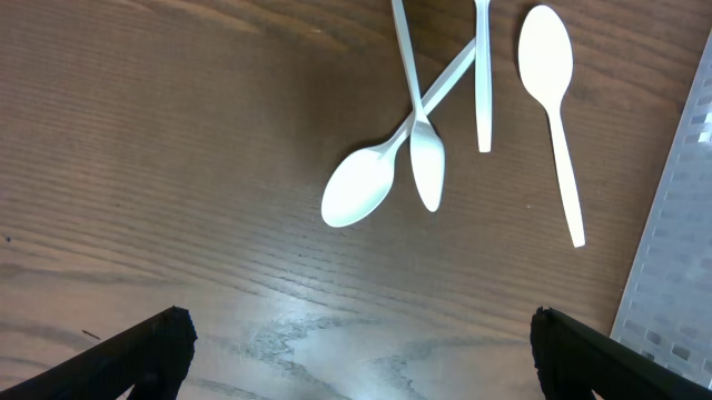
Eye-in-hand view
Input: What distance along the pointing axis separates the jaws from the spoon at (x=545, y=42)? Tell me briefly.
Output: 19.4 cm in the pointing direction.
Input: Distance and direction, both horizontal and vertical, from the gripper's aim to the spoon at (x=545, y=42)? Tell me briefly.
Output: Translate 12.6 cm right and 6.1 cm up.
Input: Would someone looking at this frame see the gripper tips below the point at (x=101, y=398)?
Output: No.
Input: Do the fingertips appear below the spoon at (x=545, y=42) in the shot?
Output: Yes.
